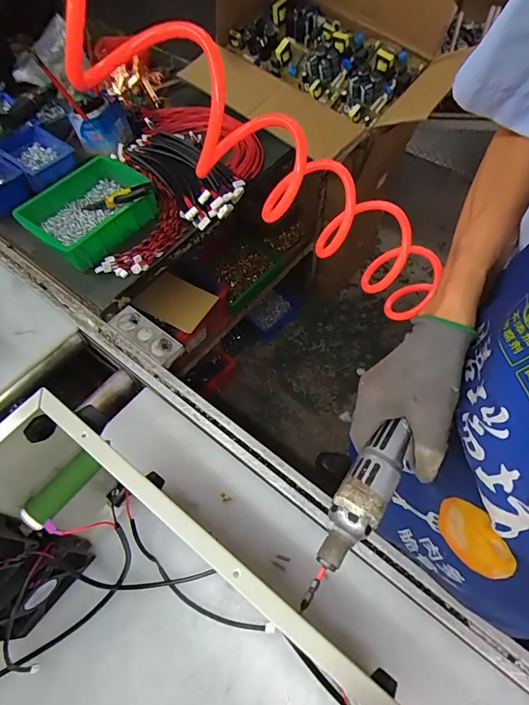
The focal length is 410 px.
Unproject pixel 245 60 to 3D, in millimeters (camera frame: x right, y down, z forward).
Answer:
(-52, -786, 1138)

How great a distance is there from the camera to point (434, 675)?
504mm

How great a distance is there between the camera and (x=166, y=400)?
2.314 feet

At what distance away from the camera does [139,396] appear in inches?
27.67

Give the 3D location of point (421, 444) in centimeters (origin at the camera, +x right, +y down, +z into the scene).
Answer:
(13.3, 7.9, 35.1)

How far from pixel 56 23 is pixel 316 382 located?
1225mm

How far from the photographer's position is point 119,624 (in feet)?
1.742

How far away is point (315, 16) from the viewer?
1.120 m

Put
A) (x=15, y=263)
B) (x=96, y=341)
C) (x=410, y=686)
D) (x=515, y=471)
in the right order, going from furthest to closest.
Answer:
(x=15, y=263) > (x=96, y=341) > (x=410, y=686) > (x=515, y=471)

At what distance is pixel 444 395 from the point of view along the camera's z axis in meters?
0.353

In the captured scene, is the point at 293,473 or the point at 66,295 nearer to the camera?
the point at 293,473

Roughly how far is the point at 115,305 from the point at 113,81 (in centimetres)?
77.6

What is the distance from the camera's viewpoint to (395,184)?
2062mm

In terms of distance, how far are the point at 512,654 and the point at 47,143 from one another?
4.143 feet

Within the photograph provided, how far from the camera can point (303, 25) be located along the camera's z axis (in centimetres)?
110.7

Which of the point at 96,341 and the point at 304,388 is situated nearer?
the point at 96,341

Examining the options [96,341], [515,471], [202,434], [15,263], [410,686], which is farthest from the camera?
[15,263]

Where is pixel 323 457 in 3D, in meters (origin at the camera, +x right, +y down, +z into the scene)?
(0.196, 0.346, 1.360)

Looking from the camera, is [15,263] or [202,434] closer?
[202,434]

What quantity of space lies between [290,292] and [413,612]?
4.008 feet

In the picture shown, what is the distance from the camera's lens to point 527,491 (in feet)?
0.922

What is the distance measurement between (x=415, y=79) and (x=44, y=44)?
911mm

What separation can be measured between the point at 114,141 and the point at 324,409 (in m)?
1.018
